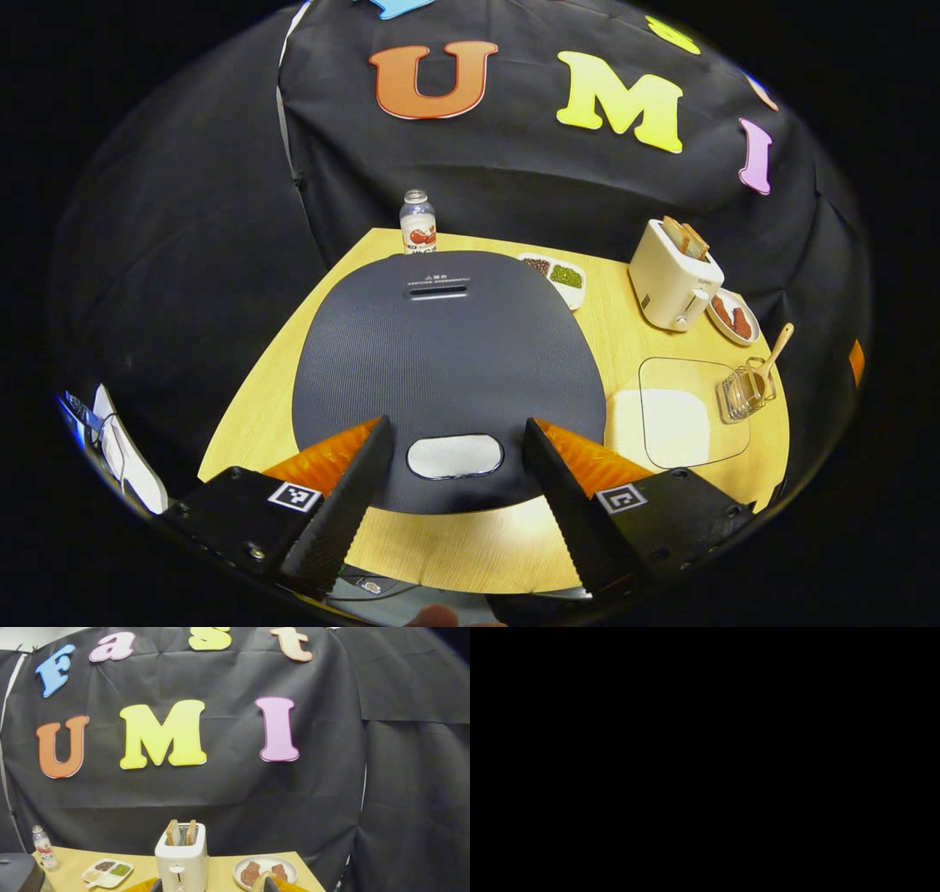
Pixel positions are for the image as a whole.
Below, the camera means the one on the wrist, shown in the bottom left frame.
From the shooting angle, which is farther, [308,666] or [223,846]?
[308,666]

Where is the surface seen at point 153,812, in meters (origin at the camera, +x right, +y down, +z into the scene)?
(-0.329, 0.235, 0.759)

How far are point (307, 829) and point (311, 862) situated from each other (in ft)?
0.690

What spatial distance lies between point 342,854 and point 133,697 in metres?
1.324

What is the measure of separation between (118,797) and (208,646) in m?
0.909

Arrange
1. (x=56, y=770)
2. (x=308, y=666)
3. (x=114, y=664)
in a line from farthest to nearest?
(x=308, y=666), (x=114, y=664), (x=56, y=770)

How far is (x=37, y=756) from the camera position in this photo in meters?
0.641

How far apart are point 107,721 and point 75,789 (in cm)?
37.1

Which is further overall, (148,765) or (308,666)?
(308,666)

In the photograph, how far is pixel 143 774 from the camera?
779 mm

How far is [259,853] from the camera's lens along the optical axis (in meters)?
0.814

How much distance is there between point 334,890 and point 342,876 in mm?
108

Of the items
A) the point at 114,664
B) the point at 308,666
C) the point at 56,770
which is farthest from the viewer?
the point at 308,666

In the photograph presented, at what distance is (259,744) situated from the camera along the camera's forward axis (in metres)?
0.846

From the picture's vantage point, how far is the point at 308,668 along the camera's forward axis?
926mm

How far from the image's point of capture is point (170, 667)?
2.763ft

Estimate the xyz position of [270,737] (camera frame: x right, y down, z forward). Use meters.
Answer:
(0.152, -0.109, 0.856)

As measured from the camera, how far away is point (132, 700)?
805mm

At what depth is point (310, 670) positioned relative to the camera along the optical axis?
92.1cm

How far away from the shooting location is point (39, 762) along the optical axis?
2.110 ft

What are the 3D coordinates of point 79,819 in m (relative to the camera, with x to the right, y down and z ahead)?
(-0.696, 0.267, 0.686)

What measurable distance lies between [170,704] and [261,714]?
15.30 inches

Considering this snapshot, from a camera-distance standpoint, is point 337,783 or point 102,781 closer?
point 102,781
